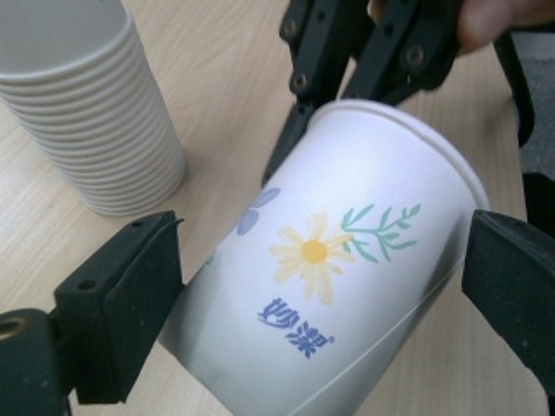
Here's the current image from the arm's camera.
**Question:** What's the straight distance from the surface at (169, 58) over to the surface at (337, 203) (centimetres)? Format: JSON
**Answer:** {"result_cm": 31.6}

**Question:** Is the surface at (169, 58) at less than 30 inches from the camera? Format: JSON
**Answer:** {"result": true}

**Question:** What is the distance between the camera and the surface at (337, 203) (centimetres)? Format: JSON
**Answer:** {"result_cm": 8.4}

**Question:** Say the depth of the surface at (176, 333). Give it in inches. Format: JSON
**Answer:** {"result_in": 3.4}

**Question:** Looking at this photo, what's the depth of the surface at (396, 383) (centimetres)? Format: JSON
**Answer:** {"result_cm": 17.1}

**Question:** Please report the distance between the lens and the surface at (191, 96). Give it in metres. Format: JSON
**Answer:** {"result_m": 0.310}

